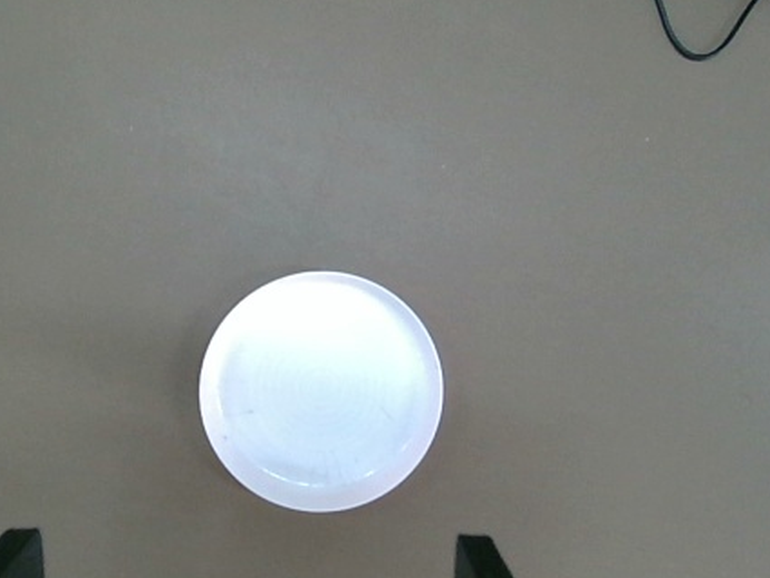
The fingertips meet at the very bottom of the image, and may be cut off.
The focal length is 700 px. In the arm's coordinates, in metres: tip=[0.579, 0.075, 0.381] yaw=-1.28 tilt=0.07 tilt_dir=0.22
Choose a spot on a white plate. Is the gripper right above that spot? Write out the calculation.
White plate: at (321, 386)
Where the gripper would land: (280, 352)
Error right in the picture ≈ 0.032 m
Error up in the picture ≈ -0.027 m
Picture right, in the arm's axes = (cos(yaw), sin(yaw)) = (cos(-1.28), sin(-1.28)) = (0.287, -0.958)
Picture up, in the arm's axes = (-sin(yaw), cos(yaw)) = (0.958, 0.287)
Move = error right × picture right + error up × picture up = 0.032 × (0.287, -0.958) + (-0.027) × (0.958, 0.287) = (-0.017, -0.038) m
Target = tip + move = (0.579, 0.075) + (-0.017, -0.038) = (0.562, 0.037) m
Distance to move = √((-0.017)² + (-0.038)²) = 0.042 m
Lined up (within 0.02 m)? 0.042 ≥ 0.02, so no
